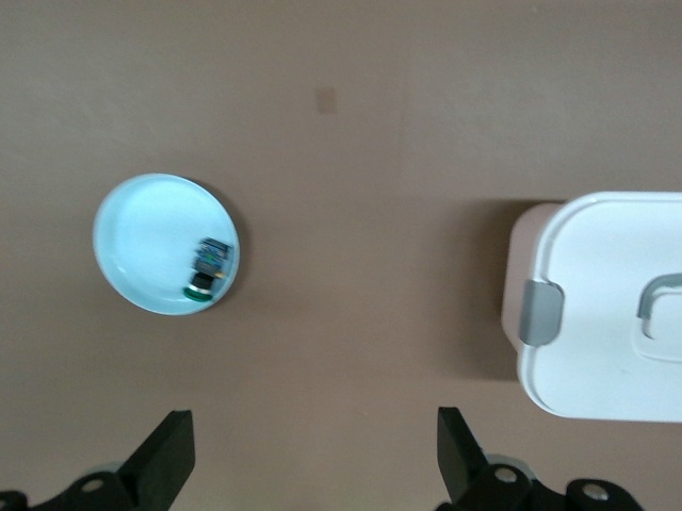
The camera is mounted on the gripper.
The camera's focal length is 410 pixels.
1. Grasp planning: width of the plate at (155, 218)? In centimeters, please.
~19.3 centimeters
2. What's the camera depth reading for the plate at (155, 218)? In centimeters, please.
~54.4 centimeters
